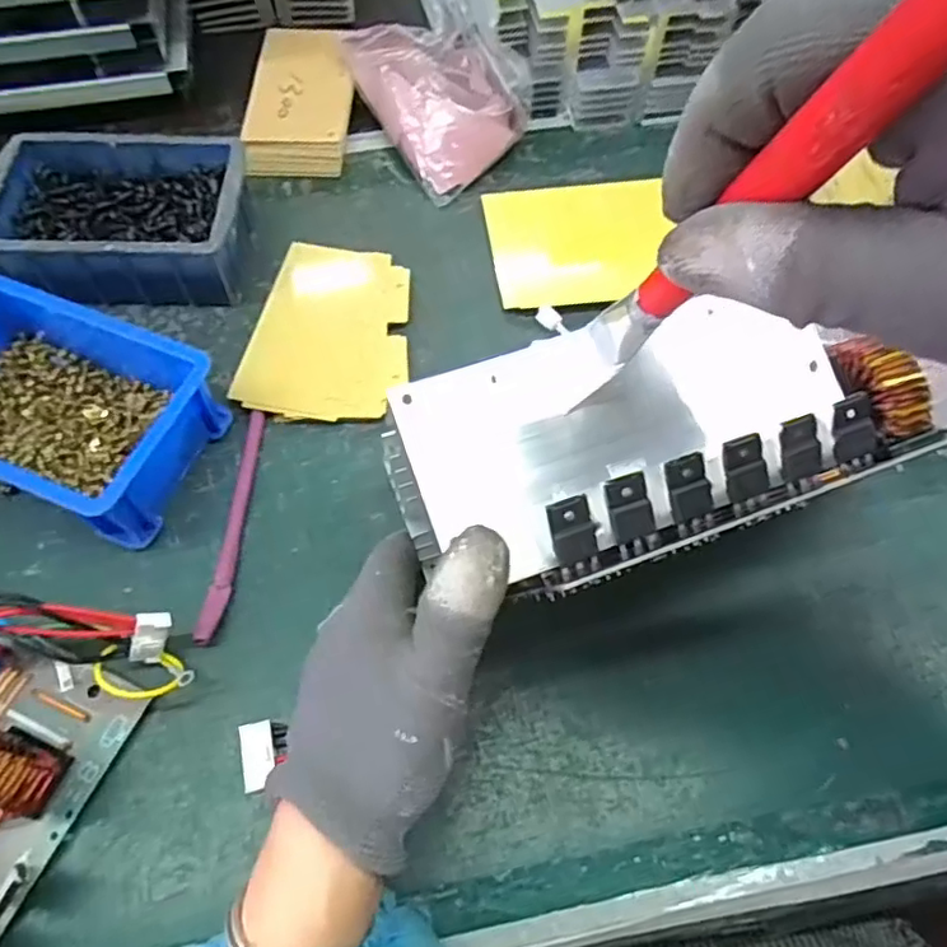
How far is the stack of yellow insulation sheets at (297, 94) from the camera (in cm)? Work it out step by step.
Edges: (297, 29), (297, 177)
Physical size ≈ 10.5 cm
Apparent size = 177 - 29 = 148 px
Focal length ≈ 710 px
Depth = focal length * physical size / apparent size = 710 * 10.5 / 148 = 50.4 cm
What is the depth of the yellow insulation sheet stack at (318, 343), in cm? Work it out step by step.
Edges: (232, 377), (409, 376)
Physical size ≈ 10.5 cm
Apparent size = sqrt((409 - 232)^2 + (377 - 376)^2) = 177 px
Depth = focal length * physical size / apparent size = 710 * 10.5 / 177 = 42.1 cm
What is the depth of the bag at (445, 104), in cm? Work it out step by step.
Edges: (346, 33), (458, 195)
Physical size ≈ 13.7 cm
Apparent size = sqrt((458 - 346)^2 + (195 - 33)^2) = 197 px
Depth = focal length * physical size / apparent size = 710 * 13.7 / 197 = 49.4 cm
